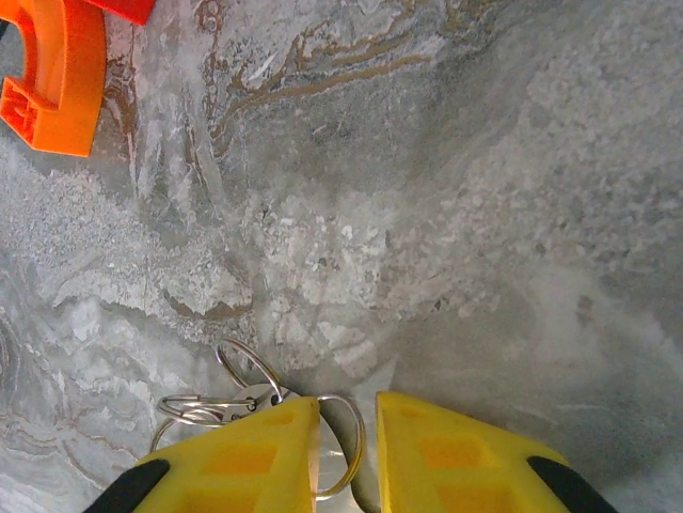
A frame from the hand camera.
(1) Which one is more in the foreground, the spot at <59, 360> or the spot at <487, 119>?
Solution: The spot at <487, 119>
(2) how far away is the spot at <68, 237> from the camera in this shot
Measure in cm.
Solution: 17.0 centimetres
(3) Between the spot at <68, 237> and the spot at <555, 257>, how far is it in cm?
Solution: 17.8 centimetres
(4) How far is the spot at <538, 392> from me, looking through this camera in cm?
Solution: 7.7 centimetres
